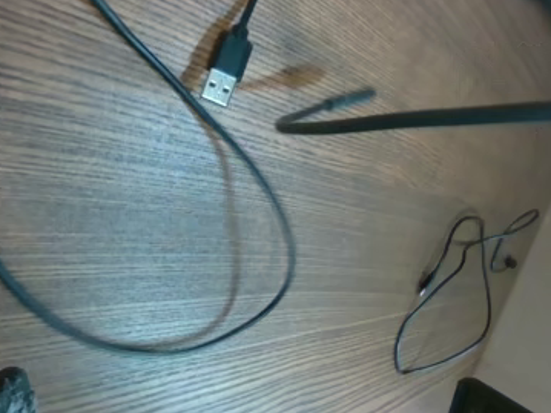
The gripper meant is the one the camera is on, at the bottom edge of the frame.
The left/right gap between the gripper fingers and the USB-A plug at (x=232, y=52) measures 0.6 centimeters to the left.
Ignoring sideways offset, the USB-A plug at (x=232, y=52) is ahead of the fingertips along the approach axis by 14.7 centimeters.
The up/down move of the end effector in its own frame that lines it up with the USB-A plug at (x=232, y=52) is 4.4 centimeters up.
